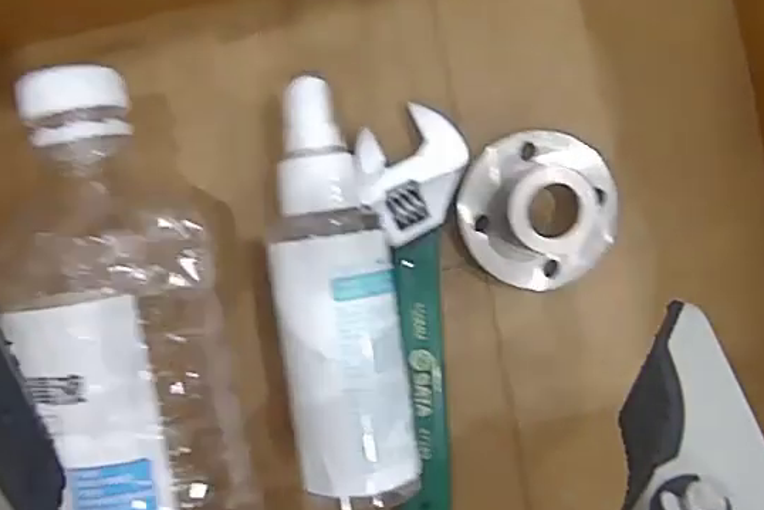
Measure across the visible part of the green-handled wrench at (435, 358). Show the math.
True size: about 12.4 cm
Edge pixels: (412, 155), (451, 499)
Size in pixels = sqrt((451 - 412)^2 + (499 - 155)^2) = 346 px
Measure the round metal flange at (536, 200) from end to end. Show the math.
True size: about 5.6 cm
Edge pixels: (536, 129), (536, 290)
Size in pixels = 290 - 129 = 161 px
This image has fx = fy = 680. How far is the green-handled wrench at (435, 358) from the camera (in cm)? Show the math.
Distance from the camera = focal length * true size / size in pixels = 680 * 12.4 / 346 = 24.4 cm
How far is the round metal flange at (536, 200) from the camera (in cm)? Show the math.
Distance from the camera = focal length * true size / size in pixels = 680 * 5.6 / 161 = 23.7 cm
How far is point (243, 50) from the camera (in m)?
0.241
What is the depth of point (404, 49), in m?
0.244
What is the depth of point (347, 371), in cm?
21.6
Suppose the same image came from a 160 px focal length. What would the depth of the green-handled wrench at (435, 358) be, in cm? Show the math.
Distance from the camera = focal length * true size / size in pixels = 160 * 12.4 / 346 = 5.7 cm
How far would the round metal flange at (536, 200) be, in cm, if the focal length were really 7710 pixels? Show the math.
Distance from the camera = focal length * true size / size in pixels = 7710 * 5.6 / 161 = 268.2 cm
